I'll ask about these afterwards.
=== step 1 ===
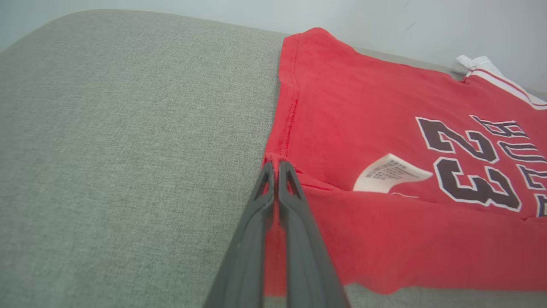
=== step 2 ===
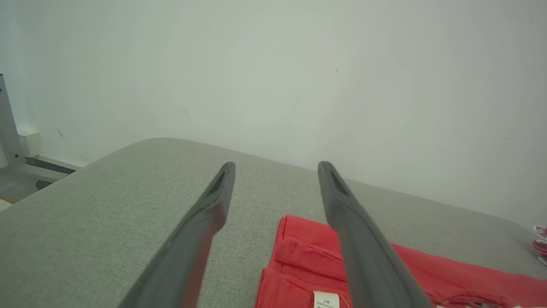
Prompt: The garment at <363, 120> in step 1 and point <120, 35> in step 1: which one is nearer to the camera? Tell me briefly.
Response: The garment at <363, 120> in step 1, I think.

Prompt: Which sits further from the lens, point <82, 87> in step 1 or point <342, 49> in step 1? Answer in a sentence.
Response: That's point <342, 49> in step 1.

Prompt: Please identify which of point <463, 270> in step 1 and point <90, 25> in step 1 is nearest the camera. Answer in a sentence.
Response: It looks like point <463, 270> in step 1 is nearer.

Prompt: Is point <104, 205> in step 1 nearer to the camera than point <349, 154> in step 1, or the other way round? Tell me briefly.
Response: Point <104, 205> in step 1, by the look of it.

